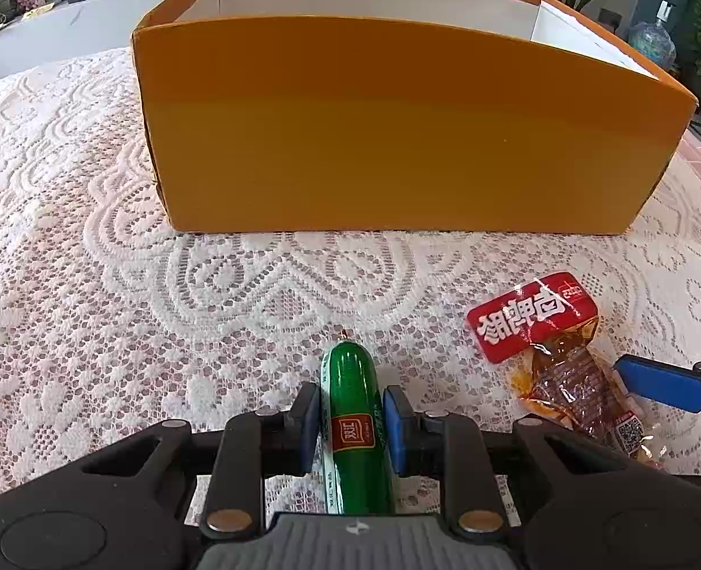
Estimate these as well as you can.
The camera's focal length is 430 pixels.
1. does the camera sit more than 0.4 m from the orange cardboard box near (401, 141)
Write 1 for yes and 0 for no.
0
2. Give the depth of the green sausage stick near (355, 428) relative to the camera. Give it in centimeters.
12.9 cm
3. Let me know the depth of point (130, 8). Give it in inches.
46.5 in
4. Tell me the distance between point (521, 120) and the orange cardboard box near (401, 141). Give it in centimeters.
5.9 cm
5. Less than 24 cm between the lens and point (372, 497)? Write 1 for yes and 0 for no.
1
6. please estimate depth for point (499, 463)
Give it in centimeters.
9.0 cm
